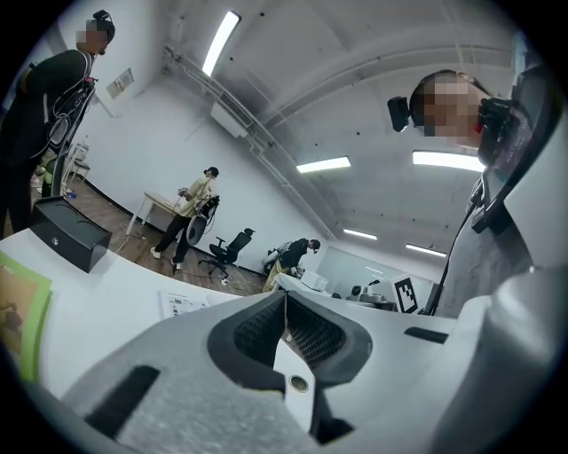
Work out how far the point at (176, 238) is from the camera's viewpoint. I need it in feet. 8.4
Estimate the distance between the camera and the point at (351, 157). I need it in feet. 9.0
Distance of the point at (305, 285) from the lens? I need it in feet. 7.0
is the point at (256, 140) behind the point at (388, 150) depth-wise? Yep.
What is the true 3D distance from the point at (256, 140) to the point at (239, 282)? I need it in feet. 10.7
